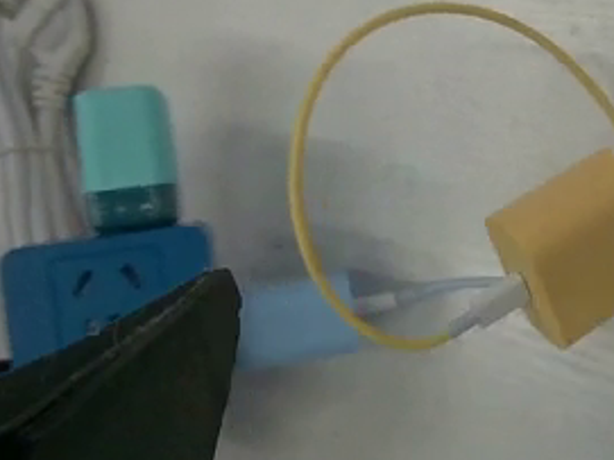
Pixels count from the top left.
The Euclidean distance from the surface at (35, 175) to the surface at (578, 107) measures 237 millimeters.
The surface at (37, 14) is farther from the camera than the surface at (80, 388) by 302 millimeters.
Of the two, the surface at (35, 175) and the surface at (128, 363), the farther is the surface at (35, 175).
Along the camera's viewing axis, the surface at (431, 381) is 318 millimeters out.
